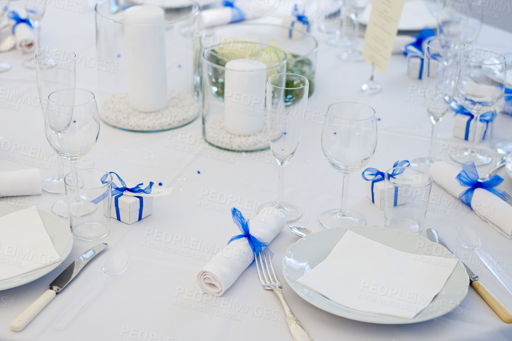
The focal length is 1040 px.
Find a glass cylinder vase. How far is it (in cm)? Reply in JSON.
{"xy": [146, 60], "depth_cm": 179.4}
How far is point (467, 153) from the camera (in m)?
1.746
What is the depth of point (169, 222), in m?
1.524
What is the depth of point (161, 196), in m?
1.564
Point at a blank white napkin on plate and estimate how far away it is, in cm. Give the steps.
Pixel: (377, 277)
Edges: (301, 277), (445, 282)
Size in pixels = √((445 - 301)² + (282 - 277)²) = 144 px
Physical size ≈ 19.0 cm
Depth = focal length · physical size / size in pixels = 1040 · 19.0 / 144 = 137.2 cm
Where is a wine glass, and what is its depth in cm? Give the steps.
Pixel: (46, 84)
Edges: (55, 48), (56, 208)
Size in pixels = √((56 - 55)² + (208 - 48)²) = 160 px
Physical size ≈ 24.4 cm
Depth = focal length · physical size / size in pixels = 1040 · 24.4 / 160 = 158.6 cm
